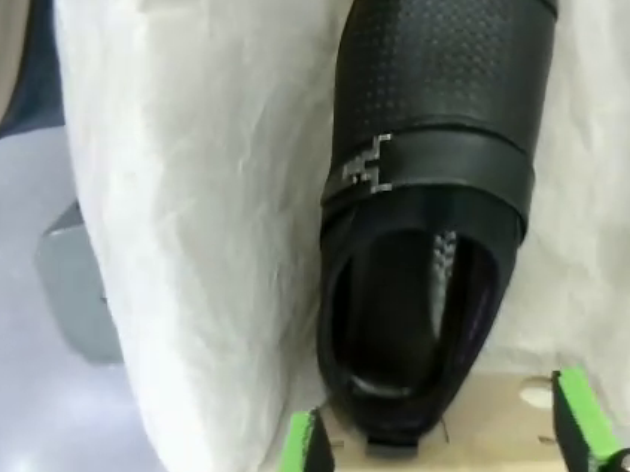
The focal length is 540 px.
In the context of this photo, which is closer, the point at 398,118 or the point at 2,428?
the point at 398,118

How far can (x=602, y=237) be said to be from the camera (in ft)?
0.733

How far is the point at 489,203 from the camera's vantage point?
0.529 ft

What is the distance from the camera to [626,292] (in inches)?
8.70

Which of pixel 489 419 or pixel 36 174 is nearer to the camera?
pixel 489 419

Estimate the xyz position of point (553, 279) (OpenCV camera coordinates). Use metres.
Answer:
(0.113, 0.019, 0.238)

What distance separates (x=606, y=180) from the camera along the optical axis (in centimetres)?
21.4

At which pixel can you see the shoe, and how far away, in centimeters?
[432,164], 16.3 centimeters

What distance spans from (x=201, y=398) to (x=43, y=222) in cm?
125.3

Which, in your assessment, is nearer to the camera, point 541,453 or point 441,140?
point 441,140

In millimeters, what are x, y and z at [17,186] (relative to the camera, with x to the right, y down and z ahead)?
(-754, -140, 1224)

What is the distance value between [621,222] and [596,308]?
0.046m

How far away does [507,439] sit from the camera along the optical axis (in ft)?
0.747

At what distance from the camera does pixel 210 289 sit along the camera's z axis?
0.176 meters

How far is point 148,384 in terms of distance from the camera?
0.184 metres

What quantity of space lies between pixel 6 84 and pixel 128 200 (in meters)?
0.271

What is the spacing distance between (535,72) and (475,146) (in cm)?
3.9

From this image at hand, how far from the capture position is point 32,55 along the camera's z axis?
354mm
